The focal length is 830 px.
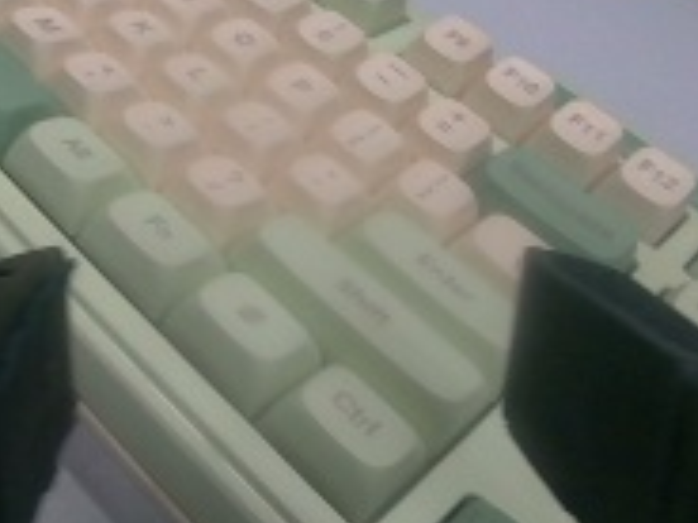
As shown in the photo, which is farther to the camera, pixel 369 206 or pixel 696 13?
pixel 696 13

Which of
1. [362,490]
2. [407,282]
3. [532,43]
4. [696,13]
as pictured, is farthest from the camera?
[696,13]

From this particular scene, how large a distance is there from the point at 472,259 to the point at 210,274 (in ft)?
0.18

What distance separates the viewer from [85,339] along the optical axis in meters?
0.13

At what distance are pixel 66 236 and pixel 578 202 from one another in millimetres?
105

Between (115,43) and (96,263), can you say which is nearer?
(96,263)

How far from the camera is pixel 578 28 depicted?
13.41 inches

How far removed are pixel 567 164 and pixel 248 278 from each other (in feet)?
0.29

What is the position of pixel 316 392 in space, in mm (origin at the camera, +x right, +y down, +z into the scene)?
(-5, 20, 129)

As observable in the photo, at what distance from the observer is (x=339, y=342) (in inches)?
5.54

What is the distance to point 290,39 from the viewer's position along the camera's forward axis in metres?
0.20

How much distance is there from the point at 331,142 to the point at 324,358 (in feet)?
0.18

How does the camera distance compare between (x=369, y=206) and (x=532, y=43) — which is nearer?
(x=369, y=206)

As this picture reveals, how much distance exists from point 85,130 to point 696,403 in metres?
0.12

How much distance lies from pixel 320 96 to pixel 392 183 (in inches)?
1.05

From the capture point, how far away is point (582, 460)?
9.2cm

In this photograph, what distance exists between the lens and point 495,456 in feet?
0.46

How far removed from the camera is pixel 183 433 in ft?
0.41

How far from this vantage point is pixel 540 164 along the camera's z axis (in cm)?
18.7

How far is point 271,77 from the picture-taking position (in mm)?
183

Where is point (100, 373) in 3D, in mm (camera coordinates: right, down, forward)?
(-41, 19, 132)

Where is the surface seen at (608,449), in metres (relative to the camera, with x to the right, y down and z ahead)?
(0.026, 0.019, 0.088)

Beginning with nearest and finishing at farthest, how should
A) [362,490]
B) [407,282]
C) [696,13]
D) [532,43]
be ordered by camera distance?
[362,490] → [407,282] → [532,43] → [696,13]
